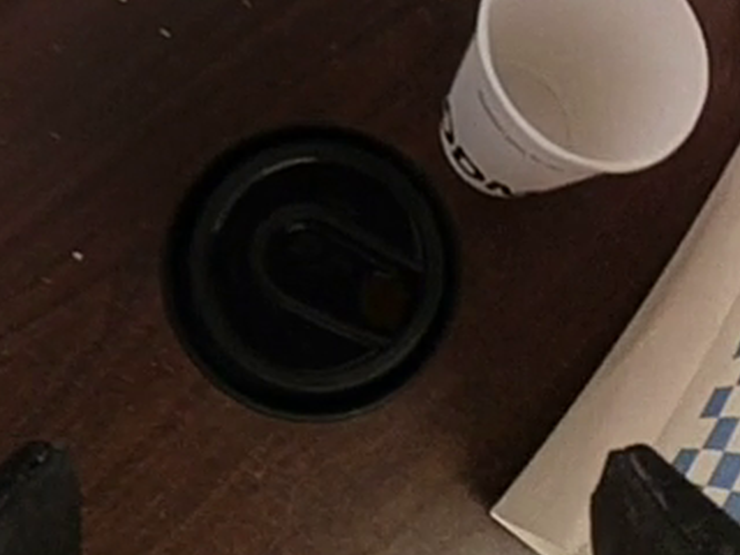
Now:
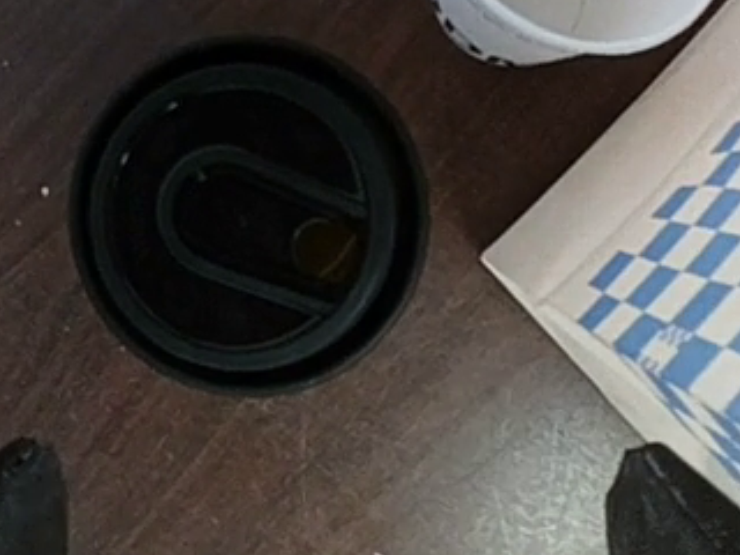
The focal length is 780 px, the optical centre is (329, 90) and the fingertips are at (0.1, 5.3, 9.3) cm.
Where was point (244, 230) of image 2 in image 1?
[317, 274]
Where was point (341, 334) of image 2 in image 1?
[386, 370]
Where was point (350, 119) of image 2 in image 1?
[414, 195]
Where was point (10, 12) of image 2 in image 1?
[66, 91]
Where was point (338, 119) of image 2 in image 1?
[405, 194]
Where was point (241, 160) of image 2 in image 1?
[327, 218]
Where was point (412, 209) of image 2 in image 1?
[452, 280]
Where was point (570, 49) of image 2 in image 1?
[573, 172]
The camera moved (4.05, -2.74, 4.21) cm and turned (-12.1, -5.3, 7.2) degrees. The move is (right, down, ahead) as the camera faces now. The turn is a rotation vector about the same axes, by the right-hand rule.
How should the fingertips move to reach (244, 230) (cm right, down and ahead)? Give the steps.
Same point in image 1: (317, 274)
Lens distortion: small
Corrected for the turn = (317, 274) rotated by (12.1, 5.3, -7.2) degrees = (401, 102)
Disparity in x = 401 − 244 = 157 px
Pixels from centre = 401 − 329 = 72 px
Depth = (focal length × move right − pixels from centre × move ahead) / disparity = (780 × 4.05 − 72 × 4.21) / 157 = (3159 − 303.12) / 157 = 2855.88 / 157 = 18.2 cm
Right of the camera = (x − centre x) × depth / focal length = (244 − 329) × 18.2 / 780 = -2.0 cm
Down from the camera = (y − centre y) × depth / focal length = (230 − 90) × 18.2 / 780 = 3.3 cm
From the fingertips = (right, down, depth) − fingertips = (-2.0, 3.3, 18.2) − (0.1, 5.3, 9.3) = (-2.1, -2.0, 8.9) cm
Would closing now pinch that exact spot? no
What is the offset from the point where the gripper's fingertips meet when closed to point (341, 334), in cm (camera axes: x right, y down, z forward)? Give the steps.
Same point in image 1: (386, 370)
Lens distortion: small
Corrected for the turn = (386, 370) rotated by (12.1, 5.3, -7.2) degrees = (478, 184)
Disparity in y = 184 − 334 = -150 px
Pixels from centre = 184 − 90 = 94 px
Depth = (focal length × move down − pixels from centre × move ahead) / disparity = (780 × (-2.74) − 94 × 4.21) / (-150) = (-2137.2 − 395.74) / (-150) = -2532.94 / (-150) = 16.9 cm
Right of the camera ≈ 0.3 cm
Down from the camera ≈ 5.5 cm
From the fingertips = (right, down, depth) − fingertips = (0.3, 5.5, 16.9) − (0.1, 5.3, 9.3) = (0.2, 0.2, 7.6) cm
Would closing now pinch that exact spot? no
